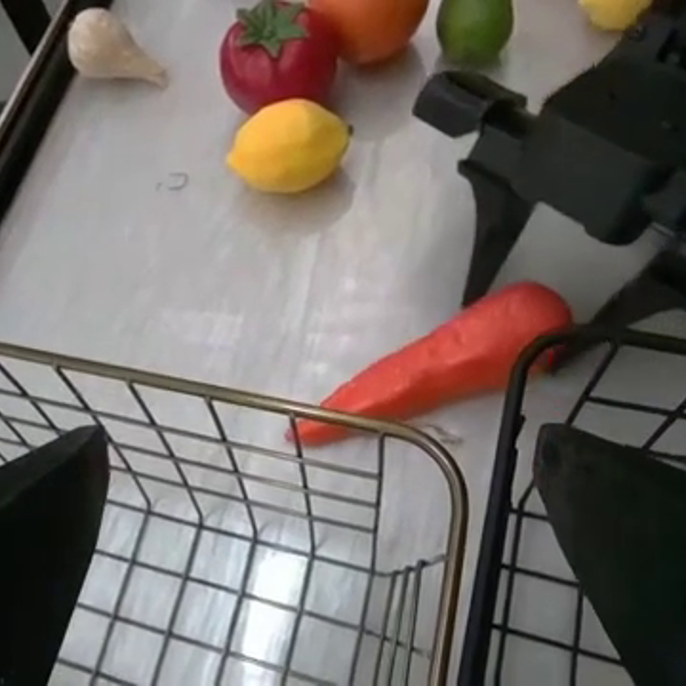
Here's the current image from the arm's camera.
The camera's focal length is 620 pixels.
depth to the yellow lemon near (290, 141) = 34.6 centimetres.
depth to the tomato near (282, 44) = 35.4 centimetres.
depth to the orange carrot near (456, 364) = 28.8 centimetres.
depth to the orange fruit near (363, 31) = 37.5 centimetres.
left/right shift for the orange fruit near (363, 31) = 4.8 centimetres right.
